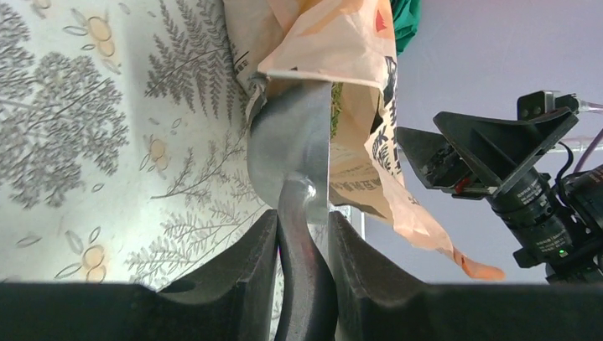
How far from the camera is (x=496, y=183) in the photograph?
0.307 metres

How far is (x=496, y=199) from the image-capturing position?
1.178 feet

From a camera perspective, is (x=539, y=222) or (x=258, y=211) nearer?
(x=258, y=211)

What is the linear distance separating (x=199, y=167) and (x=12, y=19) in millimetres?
115

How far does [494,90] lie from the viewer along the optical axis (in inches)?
25.88

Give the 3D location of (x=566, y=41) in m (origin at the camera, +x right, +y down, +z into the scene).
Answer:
(0.457, -0.223, 0.605)

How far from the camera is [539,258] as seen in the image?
14.68 inches

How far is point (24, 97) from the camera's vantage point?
4.90 inches

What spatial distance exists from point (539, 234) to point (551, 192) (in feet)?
0.147

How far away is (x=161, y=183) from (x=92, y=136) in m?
0.046

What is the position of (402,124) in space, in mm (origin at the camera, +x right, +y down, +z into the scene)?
(204, -93, 727)

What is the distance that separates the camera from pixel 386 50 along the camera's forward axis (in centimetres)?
20.9

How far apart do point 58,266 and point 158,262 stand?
0.055 meters

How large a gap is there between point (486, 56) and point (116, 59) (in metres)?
0.667

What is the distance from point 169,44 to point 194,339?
0.183 meters

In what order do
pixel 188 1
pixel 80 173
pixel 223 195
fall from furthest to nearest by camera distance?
pixel 223 195 → pixel 188 1 → pixel 80 173

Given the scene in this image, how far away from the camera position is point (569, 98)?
1.201ft

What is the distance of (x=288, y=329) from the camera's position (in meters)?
0.095

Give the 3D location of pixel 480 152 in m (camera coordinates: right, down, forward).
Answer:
(0.161, -0.017, 0.319)

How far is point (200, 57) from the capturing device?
0.225m

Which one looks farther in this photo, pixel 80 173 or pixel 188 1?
pixel 188 1

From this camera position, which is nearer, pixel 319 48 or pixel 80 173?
pixel 80 173

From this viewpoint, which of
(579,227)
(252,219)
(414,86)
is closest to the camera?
(252,219)
